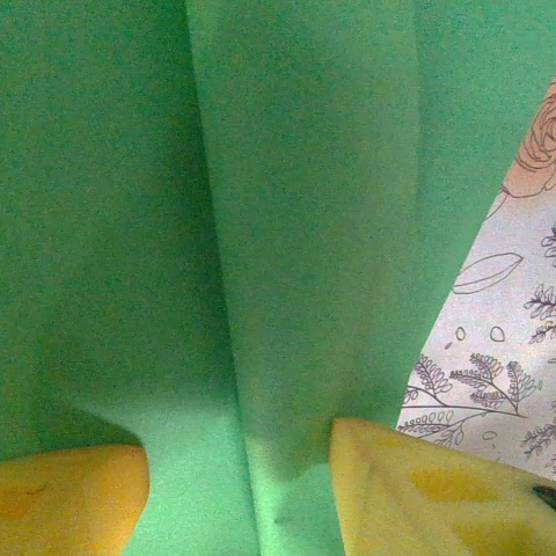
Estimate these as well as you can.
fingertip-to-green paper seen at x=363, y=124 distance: 6.7 cm.
